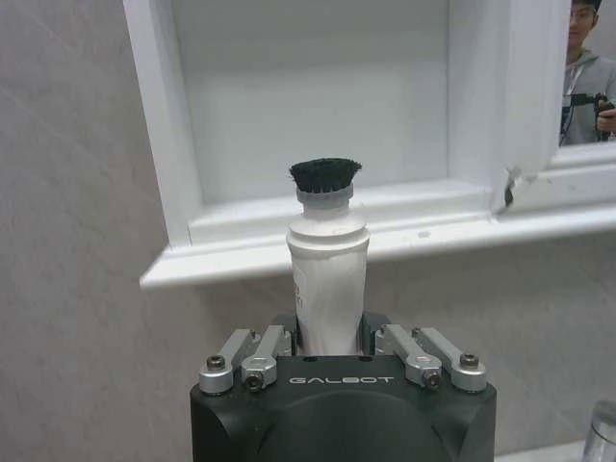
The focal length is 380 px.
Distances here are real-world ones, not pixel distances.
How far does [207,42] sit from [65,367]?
0.386 m

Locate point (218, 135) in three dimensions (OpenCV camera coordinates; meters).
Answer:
(-0.092, -0.103, 0.383)

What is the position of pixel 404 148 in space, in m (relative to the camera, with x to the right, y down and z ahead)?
(0.103, -0.095, 0.408)

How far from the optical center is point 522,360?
49.9 centimetres

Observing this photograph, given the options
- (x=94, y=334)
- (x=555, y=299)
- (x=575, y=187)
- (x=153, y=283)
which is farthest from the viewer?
(x=555, y=299)

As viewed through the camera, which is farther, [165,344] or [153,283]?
[165,344]

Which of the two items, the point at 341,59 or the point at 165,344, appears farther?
the point at 165,344

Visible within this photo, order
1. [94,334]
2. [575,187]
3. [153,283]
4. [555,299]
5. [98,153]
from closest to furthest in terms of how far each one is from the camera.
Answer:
[153,283]
[575,187]
[98,153]
[94,334]
[555,299]

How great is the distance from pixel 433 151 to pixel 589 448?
15.97 inches

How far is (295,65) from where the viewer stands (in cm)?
37.6

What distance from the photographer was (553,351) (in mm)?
501

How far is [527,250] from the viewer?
45.8 cm

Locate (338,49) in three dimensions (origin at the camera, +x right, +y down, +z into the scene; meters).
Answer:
(0.029, -0.187, 0.376)

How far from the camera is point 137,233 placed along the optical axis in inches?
15.68

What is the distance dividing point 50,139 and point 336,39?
29.6 cm

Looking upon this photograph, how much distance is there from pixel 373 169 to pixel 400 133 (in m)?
0.047

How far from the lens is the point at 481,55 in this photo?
32.1cm

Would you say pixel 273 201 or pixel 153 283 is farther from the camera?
pixel 273 201

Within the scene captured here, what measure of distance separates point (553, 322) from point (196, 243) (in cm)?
46.1

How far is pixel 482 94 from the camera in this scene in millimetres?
325

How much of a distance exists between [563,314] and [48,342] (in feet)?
2.049

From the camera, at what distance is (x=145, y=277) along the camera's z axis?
0.282 metres

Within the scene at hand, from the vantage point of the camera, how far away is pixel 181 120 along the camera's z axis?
1.105 ft
